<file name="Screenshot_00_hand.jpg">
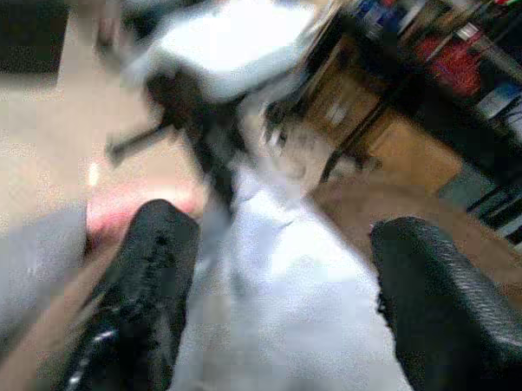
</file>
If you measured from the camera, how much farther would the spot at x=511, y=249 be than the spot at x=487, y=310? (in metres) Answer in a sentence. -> The spot at x=511, y=249 is 0.51 meters farther back.
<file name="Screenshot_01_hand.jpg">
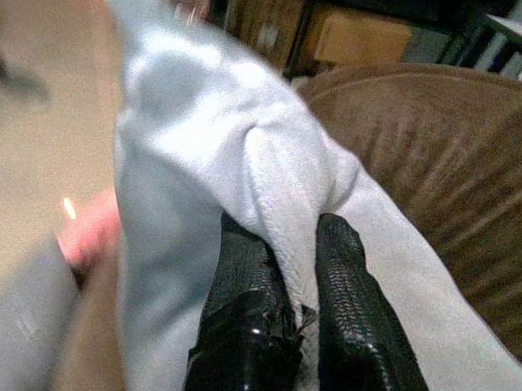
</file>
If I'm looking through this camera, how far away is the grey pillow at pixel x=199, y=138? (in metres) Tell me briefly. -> Roughly 0.10 meters.
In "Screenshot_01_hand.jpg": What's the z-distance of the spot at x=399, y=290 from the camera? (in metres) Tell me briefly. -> Somewhere near 0.11 meters.
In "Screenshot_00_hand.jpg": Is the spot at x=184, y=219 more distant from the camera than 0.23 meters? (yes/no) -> no
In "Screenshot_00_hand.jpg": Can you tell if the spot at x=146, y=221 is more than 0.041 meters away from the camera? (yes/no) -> yes
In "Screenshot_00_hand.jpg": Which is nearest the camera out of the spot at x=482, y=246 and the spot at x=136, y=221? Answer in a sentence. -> The nearer one is the spot at x=136, y=221.
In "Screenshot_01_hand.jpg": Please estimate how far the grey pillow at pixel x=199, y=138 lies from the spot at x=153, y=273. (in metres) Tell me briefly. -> Around 0.05 meters.
